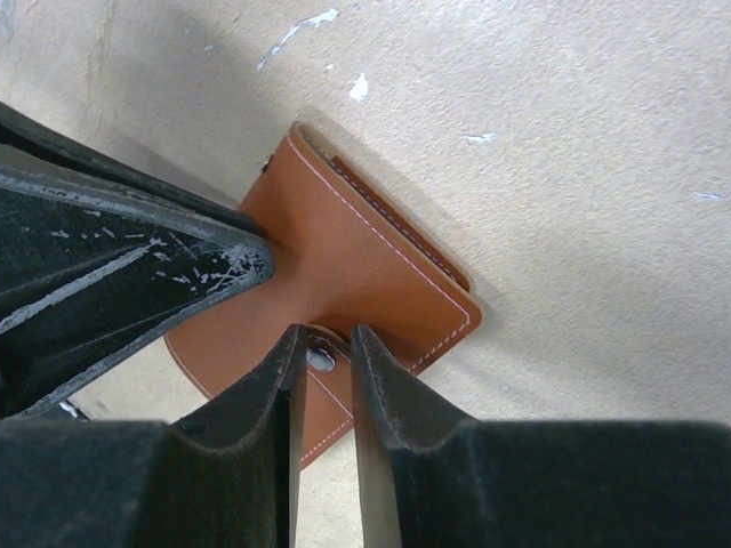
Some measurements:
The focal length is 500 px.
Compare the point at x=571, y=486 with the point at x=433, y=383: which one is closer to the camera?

point at x=571, y=486

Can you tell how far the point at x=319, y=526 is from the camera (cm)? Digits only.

22.0

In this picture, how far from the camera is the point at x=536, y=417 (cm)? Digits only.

16.0

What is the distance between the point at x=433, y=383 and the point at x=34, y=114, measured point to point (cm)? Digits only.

19.1

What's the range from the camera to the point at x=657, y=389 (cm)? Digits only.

14.2

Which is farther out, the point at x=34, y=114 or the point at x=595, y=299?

point at x=34, y=114

